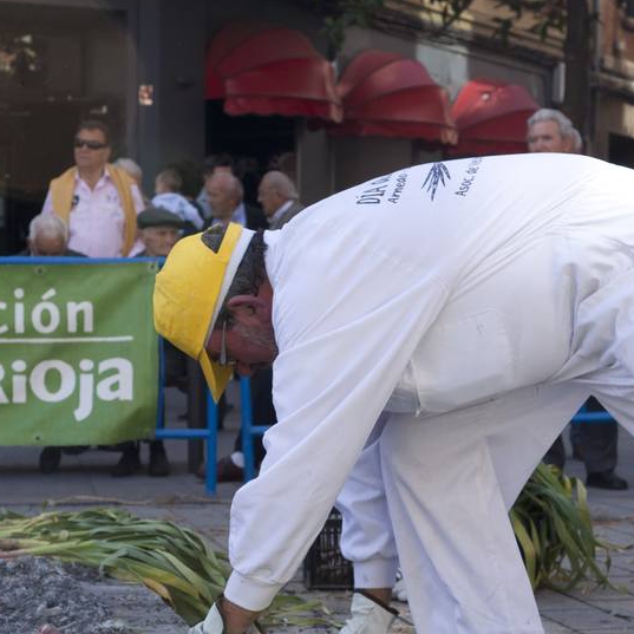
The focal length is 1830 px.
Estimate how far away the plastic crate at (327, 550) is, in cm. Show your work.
Opposite edges: (331, 510), (333, 591)
Actual span ≈ 30.5 cm
Span in pixels = √((333 − 331)² + (591 − 510)²) = 81 px
Depth = focal length × actual span ÷ span in pixels = 1830 × 30.5 ÷ 81 = 689.1 cm
